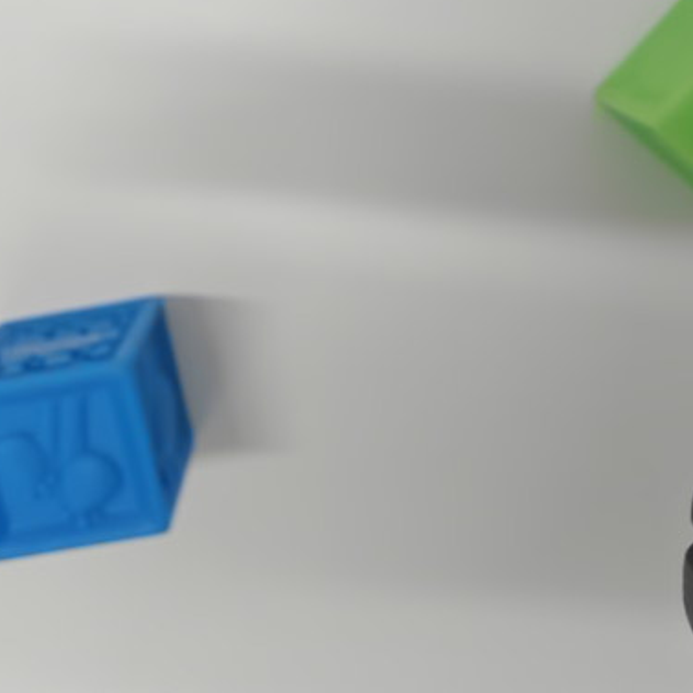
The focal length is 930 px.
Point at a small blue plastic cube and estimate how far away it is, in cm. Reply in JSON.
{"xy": [65, 418], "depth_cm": 25.9}
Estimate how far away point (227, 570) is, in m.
0.330
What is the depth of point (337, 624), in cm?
33.7
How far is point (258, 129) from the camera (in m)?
0.288
